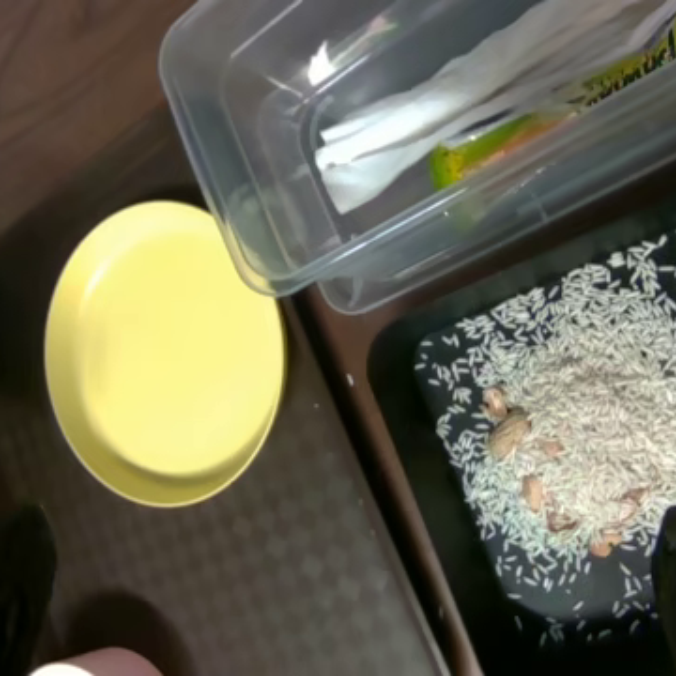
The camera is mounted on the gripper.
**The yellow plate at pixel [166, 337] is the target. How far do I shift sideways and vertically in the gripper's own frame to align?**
11.6 centimeters to the left and 9.0 centimeters down

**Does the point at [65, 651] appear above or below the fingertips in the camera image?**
below

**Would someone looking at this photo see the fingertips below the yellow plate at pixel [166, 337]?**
yes

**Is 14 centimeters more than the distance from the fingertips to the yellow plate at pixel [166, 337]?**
no

